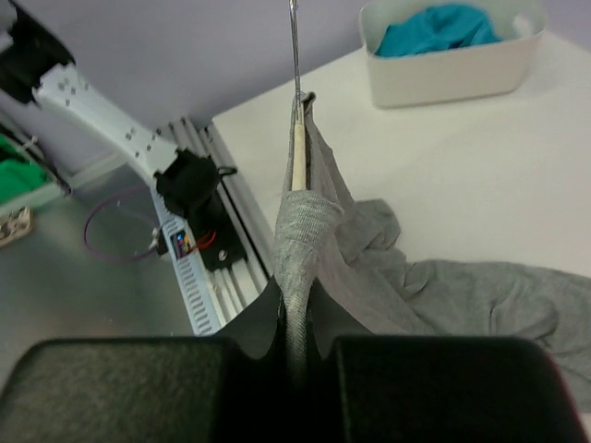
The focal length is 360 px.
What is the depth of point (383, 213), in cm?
55.1
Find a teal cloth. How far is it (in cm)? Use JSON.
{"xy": [454, 25], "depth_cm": 67.1}
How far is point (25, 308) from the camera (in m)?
0.61
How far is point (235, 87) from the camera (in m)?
0.81
